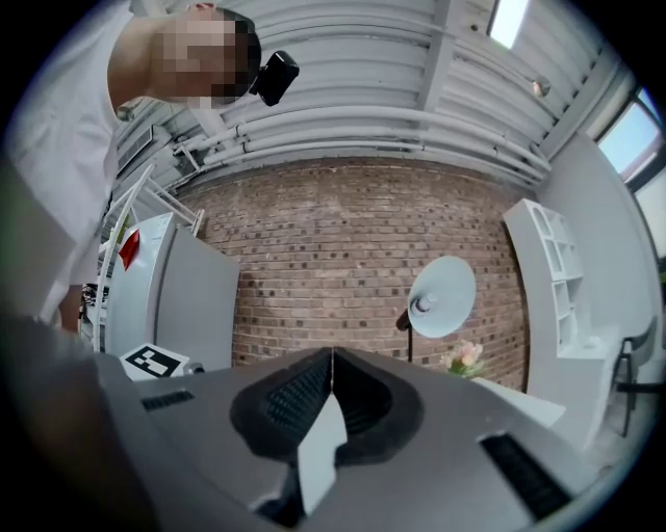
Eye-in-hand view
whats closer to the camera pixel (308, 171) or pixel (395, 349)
Pixel (395, 349)
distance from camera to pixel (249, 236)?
About 107.6cm
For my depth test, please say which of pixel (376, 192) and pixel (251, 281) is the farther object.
Pixel (376, 192)
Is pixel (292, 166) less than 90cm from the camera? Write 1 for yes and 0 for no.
0
